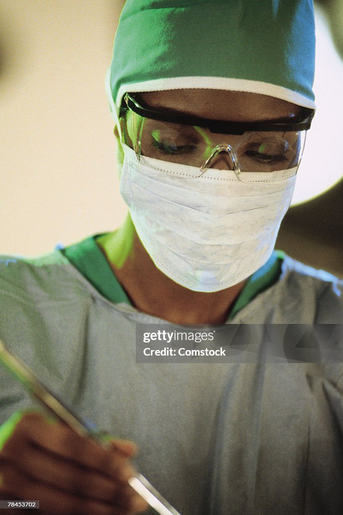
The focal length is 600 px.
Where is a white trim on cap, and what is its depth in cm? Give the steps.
Pixel: (216, 86)
Endpoints: (123, 84), (315, 104)
Apparent size = √((315 − 123)² + (104 − 84)²) = 193 px
Actual size ≈ 14.7 cm
Distance from the camera = focal length × actual size / apparent size = 600 × 14.7 / 193 = 45.7 cm
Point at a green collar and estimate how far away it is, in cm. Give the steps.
Pixel: (116, 293)
Endpoints: (65, 256), (274, 282)
Apparent size = √((274 − 65)² + (282 − 256)²) = 211 px
Actual size ≈ 18.7 cm
Distance from the camera = focal length × actual size / apparent size = 600 × 18.7 / 211 = 53.2 cm
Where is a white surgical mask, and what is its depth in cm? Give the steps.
Pixel: (204, 219)
Endpoints: (123, 198), (276, 234)
Apparent size = √((276 − 123)² + (234 − 198)²) = 157 px
Actual size ≈ 12.9 cm
Distance from the camera = focal length × actual size / apparent size = 600 × 12.9 / 157 = 49.3 cm
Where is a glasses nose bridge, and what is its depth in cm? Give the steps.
Pixel: (219, 151)
Endpoints: (206, 159), (237, 156)
Apparent size = √((237 − 206)² + (159 − 156)²) = 31 px
Actual size ≈ 2.4 cm
Distance from the camera = focal length × actual size / apparent size = 600 × 2.4 / 31 = 46.5 cm
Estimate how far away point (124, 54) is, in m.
0.49
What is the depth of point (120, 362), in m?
0.51
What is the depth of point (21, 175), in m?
0.56
